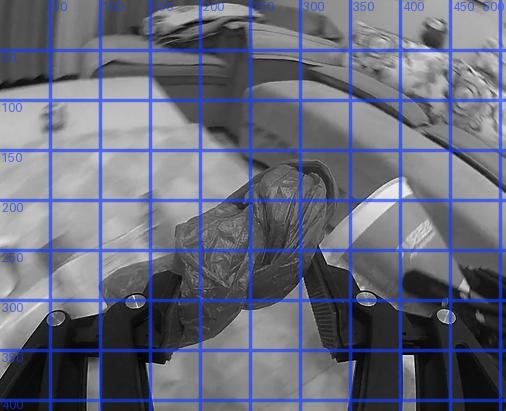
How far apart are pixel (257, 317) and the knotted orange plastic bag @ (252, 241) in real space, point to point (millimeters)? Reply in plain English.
Measured point to point, pixel (257, 317) and the knotted orange plastic bag @ (252, 241) are 239 mm apart.
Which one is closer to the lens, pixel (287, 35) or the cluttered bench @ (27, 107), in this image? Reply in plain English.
Of pixel (287, 35) and the cluttered bench @ (27, 107), the lower depth value goes to the cluttered bench @ (27, 107).
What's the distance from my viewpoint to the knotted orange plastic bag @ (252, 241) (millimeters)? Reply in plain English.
The camera sees the knotted orange plastic bag @ (252, 241) at a depth of 99 mm.
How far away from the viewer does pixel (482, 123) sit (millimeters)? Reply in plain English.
The distance between the camera and pixel (482, 123) comes out to 870 mm.
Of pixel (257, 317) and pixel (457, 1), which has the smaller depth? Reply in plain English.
Weighing pixel (257, 317) against pixel (457, 1) for camera distance, the nearer is pixel (257, 317).
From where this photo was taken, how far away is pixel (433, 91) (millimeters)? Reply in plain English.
From where the picture was taken, pixel (433, 91) is about 1049 mm away.
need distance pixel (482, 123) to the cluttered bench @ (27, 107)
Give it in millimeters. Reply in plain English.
Taking depth into account, pixel (482, 123) and the cluttered bench @ (27, 107) are 1735 mm apart.
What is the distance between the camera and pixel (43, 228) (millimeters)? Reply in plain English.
Measured from the camera, pixel (43, 228) is 318 mm away.
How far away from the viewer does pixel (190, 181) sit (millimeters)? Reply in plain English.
Judging by eye, pixel (190, 181) is 486 mm from the camera.
